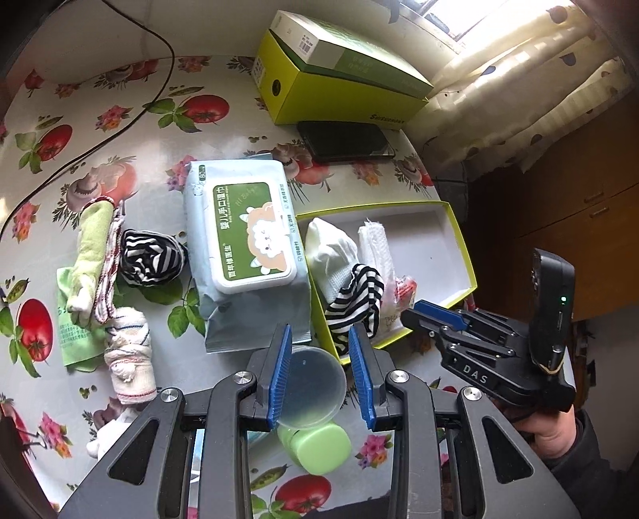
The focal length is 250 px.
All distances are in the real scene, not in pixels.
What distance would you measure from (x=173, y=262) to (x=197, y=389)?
0.12 meters

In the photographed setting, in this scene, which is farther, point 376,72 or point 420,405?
point 376,72

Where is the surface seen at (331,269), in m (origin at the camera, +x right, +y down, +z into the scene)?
(0.013, 0.001, 0.228)

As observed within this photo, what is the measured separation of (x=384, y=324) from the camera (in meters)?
0.25

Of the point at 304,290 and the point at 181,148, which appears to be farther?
the point at 181,148

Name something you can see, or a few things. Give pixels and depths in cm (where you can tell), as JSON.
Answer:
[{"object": "flowered counter", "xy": [224, 80], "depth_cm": 28.7}, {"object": "green cap", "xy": [315, 443], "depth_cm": 16.4}, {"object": "balled striped sock", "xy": [149, 260], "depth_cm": 18.3}, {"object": "knotted white rag", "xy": [130, 359], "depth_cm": 14.0}, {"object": "green cloth", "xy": [90, 255]}, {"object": "clear plastic lid", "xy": [315, 387]}]

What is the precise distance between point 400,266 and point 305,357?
19.8cm

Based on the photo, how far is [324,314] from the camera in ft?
0.78

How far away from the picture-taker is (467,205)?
2.448ft

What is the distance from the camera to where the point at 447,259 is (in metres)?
0.37

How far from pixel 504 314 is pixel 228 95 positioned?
47.72 inches

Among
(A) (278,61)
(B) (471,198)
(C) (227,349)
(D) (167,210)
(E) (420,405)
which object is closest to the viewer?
(E) (420,405)

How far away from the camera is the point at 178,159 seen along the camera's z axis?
9.17 inches

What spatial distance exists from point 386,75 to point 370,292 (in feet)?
0.98

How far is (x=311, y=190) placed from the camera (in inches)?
11.66

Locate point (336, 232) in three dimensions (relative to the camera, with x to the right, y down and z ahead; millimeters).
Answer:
(17, -33, 232)

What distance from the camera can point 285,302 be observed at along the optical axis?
0.20 meters

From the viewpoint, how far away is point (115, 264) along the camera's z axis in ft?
0.52
